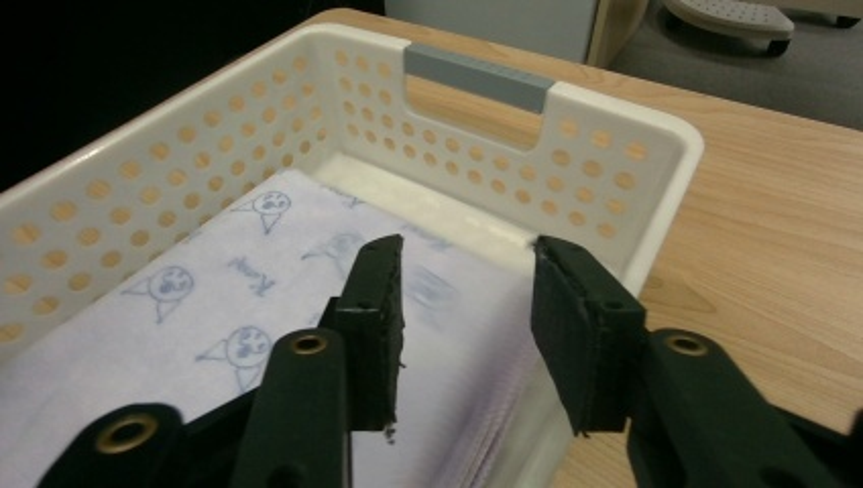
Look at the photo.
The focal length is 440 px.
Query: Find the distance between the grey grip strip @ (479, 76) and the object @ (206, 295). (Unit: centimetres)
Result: The distance from the grey grip strip @ (479, 76) to the object @ (206, 295) is 15.6cm.
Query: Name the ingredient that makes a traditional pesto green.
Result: Fresh basil makes a traditional pesto green.
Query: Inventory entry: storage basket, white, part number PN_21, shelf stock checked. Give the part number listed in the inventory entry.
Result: The part number is PN_21.
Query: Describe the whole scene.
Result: A white plastic basket with round holes sits on a light wood-grain surface, holding folded pale fabric printed with blue cartoon drawings. Two black gripper fingers reach in from the bottom of the view. The background shows a dark area on the left and a grey floor at the upper right.
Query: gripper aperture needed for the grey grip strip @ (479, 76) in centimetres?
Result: Measured across, the grey grip strip @ (479, 76) comes to 1.6cm.
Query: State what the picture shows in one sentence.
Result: A black two-fingered gripper is held over a white perforated basket containing pale fabric with blue drawings.
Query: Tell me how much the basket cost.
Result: I can't tell the basket's price from the photo.
